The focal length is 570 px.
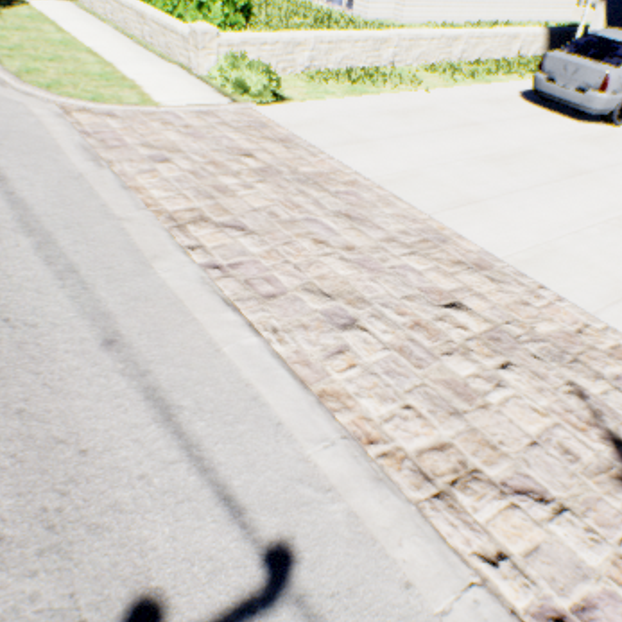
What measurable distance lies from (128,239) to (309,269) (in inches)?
79.1

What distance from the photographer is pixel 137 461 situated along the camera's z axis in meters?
3.98

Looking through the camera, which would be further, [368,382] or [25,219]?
[25,219]

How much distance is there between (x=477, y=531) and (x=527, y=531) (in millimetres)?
341

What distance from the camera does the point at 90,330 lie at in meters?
5.05

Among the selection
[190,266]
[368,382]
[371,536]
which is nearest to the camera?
[371,536]

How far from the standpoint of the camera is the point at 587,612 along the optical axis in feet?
10.9

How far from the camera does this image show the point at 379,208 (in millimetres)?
7491

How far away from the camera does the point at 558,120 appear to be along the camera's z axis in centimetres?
1170

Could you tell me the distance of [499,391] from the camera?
4.74 m

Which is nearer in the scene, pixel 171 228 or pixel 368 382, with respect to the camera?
pixel 368 382

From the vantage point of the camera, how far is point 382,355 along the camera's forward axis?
5.02m

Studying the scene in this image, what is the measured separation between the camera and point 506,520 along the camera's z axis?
3774mm

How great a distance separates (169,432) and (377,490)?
5.03 ft

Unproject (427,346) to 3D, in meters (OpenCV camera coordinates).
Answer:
(1.07, 0.32, 5.15)

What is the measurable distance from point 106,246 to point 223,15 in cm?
908

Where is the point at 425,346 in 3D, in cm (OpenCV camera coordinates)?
(105, 32, 514)

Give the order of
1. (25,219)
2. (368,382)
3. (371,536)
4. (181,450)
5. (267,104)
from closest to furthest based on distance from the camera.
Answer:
(371,536) → (181,450) → (368,382) → (25,219) → (267,104)

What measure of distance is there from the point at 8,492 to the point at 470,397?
337 centimetres

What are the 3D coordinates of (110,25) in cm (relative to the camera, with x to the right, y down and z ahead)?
(-493, -708, 1439)

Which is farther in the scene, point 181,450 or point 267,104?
point 267,104

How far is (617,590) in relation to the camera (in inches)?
135

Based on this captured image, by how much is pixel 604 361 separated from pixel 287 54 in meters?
9.92
